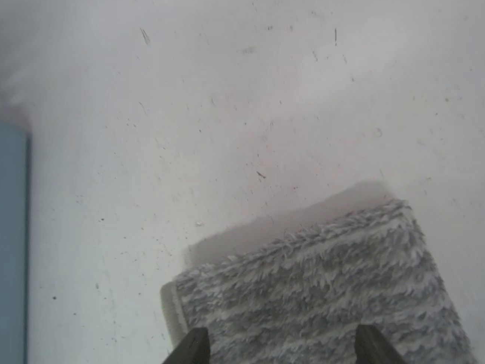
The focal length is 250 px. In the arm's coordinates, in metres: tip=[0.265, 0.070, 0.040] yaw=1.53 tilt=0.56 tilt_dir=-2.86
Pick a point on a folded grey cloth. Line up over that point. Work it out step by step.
Folded grey cloth: at (316, 288)
Going straight down, the gripper lands at: (270, 307)
Gap right in the picture ~ 0.021 m
Gap up in the picture ~ 0.009 m
Picture right, in the arm's axes = (cos(yaw), sin(yaw)) = (cos(1.53), sin(1.53)) = (0.041, 0.999)
Picture up, in the arm's axes = (-sin(yaw), cos(yaw)) = (-0.999, 0.041)
Move = gap right * picture right + gap up * picture up = 0.021 * (0.041, 0.999) + 0.009 * (-0.999, 0.041) = (-0.008, 0.021) m
Target = tip + move = (0.265, 0.070) + (-0.008, 0.021) = (0.257, 0.091) m
Length of the move = sqrt((-0.008)**2 + 0.021**2) = 0.022 m
Lined up before moving (within 0.02 m)? 0.022 >= 0.02, so no
